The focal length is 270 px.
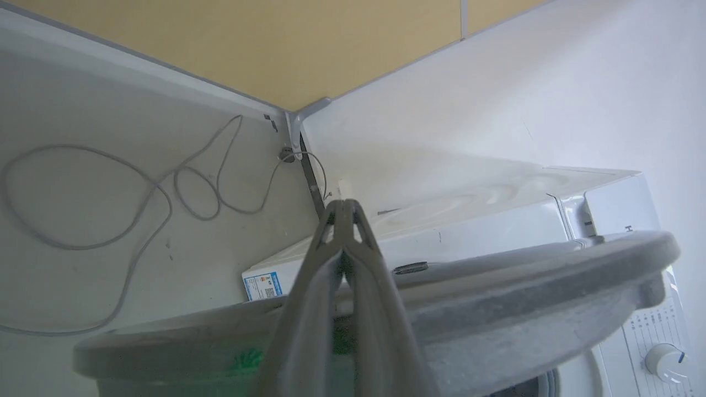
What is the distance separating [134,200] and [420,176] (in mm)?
881

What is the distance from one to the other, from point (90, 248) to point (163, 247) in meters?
0.129

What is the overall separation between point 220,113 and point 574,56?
114.9 cm

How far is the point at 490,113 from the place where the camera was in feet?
3.095

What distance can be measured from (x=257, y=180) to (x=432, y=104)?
696mm

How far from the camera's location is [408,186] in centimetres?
107.0

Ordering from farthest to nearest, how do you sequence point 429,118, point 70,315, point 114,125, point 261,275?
point 429,118, point 261,275, point 114,125, point 70,315

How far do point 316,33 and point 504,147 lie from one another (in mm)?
722

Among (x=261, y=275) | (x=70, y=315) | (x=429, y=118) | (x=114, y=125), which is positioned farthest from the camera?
(x=429, y=118)

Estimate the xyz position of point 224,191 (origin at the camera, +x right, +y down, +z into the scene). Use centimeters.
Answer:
(-35.6, -0.3, 75.9)

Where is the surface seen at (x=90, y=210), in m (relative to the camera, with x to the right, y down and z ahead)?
(-0.477, 0.033, 0.478)

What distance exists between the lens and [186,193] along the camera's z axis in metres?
0.660

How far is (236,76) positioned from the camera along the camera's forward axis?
0.714m

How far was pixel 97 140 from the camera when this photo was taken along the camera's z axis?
52.0 centimetres

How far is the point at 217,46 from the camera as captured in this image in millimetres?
599

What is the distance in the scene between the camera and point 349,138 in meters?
1.148

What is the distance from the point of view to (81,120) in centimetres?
50.3

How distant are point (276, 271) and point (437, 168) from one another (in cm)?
68.1

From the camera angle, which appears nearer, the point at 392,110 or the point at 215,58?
the point at 215,58

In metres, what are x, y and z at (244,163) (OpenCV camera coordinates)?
(-0.338, -0.094, 0.862)

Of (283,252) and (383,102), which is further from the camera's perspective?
(383,102)

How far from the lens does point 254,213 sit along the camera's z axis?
2.740ft

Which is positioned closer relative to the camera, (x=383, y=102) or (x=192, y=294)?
(x=192, y=294)
